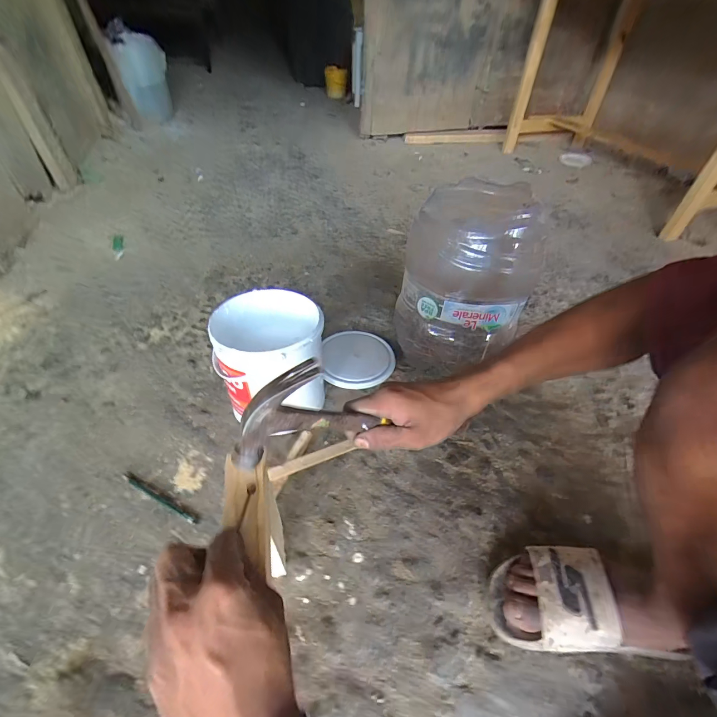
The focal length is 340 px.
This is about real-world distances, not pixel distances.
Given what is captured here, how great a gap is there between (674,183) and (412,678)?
7.840 ft

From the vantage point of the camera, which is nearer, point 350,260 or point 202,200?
point 350,260

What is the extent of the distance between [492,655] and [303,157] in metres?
2.06

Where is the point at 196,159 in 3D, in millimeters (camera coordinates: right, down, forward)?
(-748, -920, 1593)

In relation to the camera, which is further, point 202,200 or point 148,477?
point 202,200

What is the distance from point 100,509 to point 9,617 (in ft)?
0.44

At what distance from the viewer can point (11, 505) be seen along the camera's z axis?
50.0 cm

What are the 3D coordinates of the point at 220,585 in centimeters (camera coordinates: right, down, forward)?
(-8.4, 13.8, 21.0)

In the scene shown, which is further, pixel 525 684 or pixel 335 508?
pixel 335 508

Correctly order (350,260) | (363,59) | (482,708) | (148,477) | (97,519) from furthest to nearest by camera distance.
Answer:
(363,59), (350,260), (148,477), (97,519), (482,708)

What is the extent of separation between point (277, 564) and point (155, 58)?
9.150 feet

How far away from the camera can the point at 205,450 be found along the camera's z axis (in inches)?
22.78

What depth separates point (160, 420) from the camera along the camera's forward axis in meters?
0.61

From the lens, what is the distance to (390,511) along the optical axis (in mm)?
527

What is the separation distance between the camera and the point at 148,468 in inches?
21.96

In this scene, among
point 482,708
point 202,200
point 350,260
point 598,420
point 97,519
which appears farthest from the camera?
point 202,200

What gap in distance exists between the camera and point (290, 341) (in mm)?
643

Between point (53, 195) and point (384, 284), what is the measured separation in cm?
126.4

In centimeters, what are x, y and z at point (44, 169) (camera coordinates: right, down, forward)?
(-111.2, -66.9, 121.8)

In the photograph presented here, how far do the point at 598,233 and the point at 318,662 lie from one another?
166.2 cm

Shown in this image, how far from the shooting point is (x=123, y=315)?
81.6cm

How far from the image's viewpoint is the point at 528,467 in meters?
0.59

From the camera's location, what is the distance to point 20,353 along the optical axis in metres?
0.72
